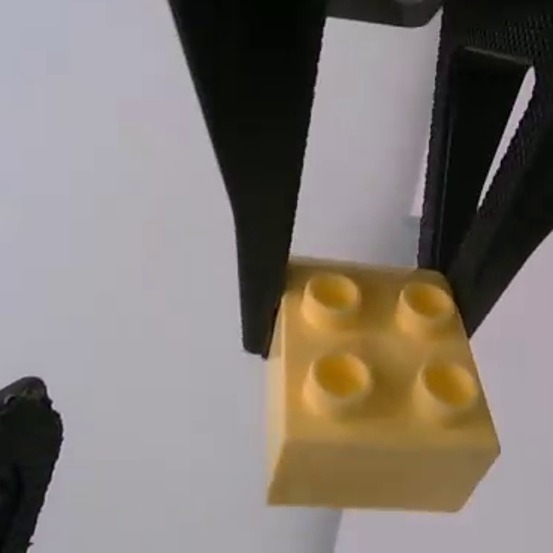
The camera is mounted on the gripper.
[request] Looking at this wrist-camera photo, should the end effector go up or down to be pointed right at the brick?
[reply] Up
